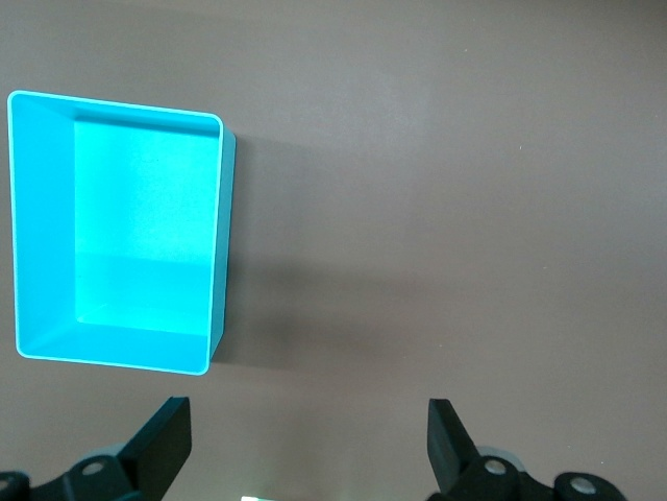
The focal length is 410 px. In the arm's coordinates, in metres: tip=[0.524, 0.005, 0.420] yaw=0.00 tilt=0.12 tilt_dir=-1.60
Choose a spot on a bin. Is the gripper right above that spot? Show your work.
Bin: at (221, 231)
Spot straight below the gripper: (330, 237)
Gap right in the image ~ -0.135 m
Gap up in the image ~ 0.022 m
Image right, in the arm's axes = (cos(yaw), sin(yaw)) = (cos(0.00), sin(0.00)) = (1.000, 0.000)
Image up, in the arm's axes = (-sin(yaw), cos(yaw)) = (0.000, 1.000)
Move = gap right * image right + gap up * image up = -0.135 * (1.000, 0.000) + 0.022 * (0.000, 1.000) = (-0.135, 0.022) m
Goal = tip + move = (0.524, 0.005) + (-0.135, 0.022) = (0.389, 0.027) m
Distance to move = sqrt((-0.135)**2 + 0.022**2) = 0.137 m
Lined up (within 0.02 m)? 0.137 >= 0.02, so no
